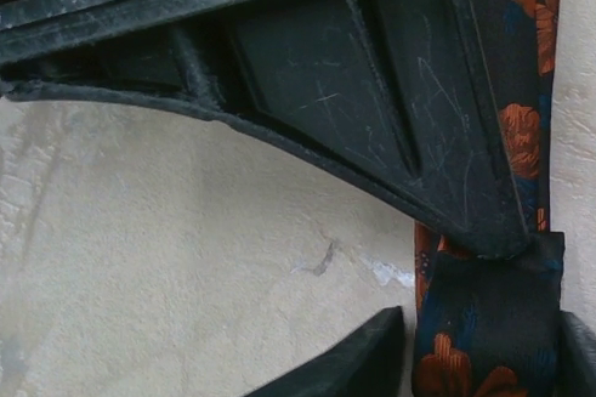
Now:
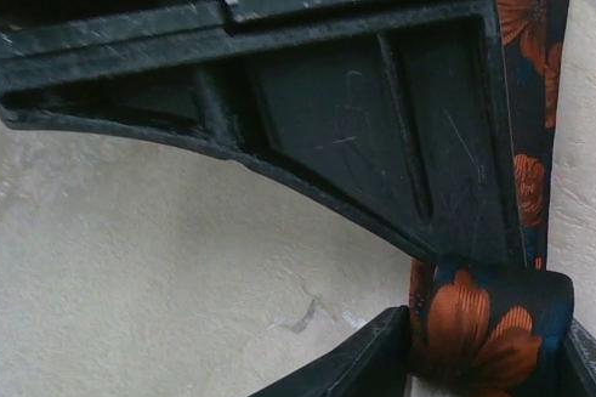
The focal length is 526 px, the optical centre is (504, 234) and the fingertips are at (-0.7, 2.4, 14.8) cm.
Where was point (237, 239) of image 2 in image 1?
[258, 189]
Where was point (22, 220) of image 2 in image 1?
[68, 180]
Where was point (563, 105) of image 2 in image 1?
[572, 34]
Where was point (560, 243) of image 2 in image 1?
[571, 177]
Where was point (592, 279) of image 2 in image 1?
out of view
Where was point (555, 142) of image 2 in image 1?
[557, 82]
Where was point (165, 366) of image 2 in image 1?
[202, 309]
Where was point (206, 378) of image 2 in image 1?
[239, 319]
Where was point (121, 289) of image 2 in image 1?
[158, 240]
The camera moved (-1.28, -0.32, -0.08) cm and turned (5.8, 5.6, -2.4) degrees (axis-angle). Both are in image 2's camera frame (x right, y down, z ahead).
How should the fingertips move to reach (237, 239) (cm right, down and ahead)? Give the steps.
Match in image 1: (258, 189)
Lens distortion: small
Without the rotation = (258, 189) rotated by (-5.8, -5.6, 2.4) degrees = (195, 230)
Disparity in x = 195 - 237 = -42 px
Pixels from centre = 195 - 504 = -309 px
Depth = (focal length · move right - pixels from centre · move ahead) / disparity = (526 · (-1.28) - (-309) · (-0.08)) / (-42) = (-673.28 - 24.72) / (-42) = -698 / (-42) = 16.6 cm
Right of the camera = (x - centre x) · depth / focal length = (237 - 504) · 16.6 / 526 = -8.4 cm
Down from the camera = (y - centre y) · depth / focal length = (239 - 234) · 16.6 / 526 = 0.2 cm
From the fingertips = (right, down, depth) - fingertips = (-8.4, 0.2, 16.6) - (-0.7, 2.4, 14.8) = (-7.7, -2.2, 1.8) cm
Would closing now pinch that exact spot? no
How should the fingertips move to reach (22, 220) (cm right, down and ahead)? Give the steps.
Match in image 1: (68, 180)
Lens distortion: small
Without the rotation = (68, 180) rotated by (-5.8, -5.6, 2.4) degrees = (-21, 210)
Disparity in x = -21 - 22 = -43 px
Pixels from centre = -21 - 504 = -525 px
Depth = (focal length · move right - pixels from centre · move ahead) / disparity = (526 · (-1.28) - (-525) · (-0.08)) / (-43) = (-673.28 - 42) / (-43) = -715.28 / (-43) = 16.6 cm
Right of the camera ≈ -15.4 cm
Down from the camera ≈ -0.5 cm
From the fingertips = (right, down, depth) - fingertips = (-15.4, -0.5, 16.6) - (-0.7, 2.4, 14.8) = (-14.7, -2.9, 1.8) cm
Would closing now pinch that exact spot? no
